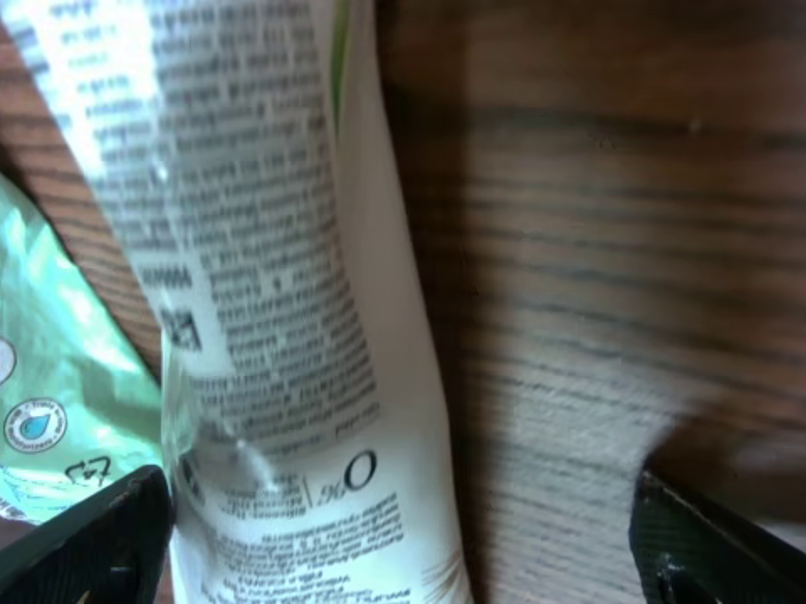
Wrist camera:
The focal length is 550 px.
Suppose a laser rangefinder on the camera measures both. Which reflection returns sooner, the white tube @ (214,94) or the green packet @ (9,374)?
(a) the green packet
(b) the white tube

b

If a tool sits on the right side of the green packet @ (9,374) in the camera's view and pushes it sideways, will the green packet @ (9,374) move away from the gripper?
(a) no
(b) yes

b

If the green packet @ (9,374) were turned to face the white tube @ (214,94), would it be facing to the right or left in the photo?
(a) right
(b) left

a

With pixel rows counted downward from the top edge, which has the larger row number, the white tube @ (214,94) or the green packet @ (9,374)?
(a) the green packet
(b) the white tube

a

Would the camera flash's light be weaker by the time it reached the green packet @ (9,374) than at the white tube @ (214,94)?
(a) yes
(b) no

a

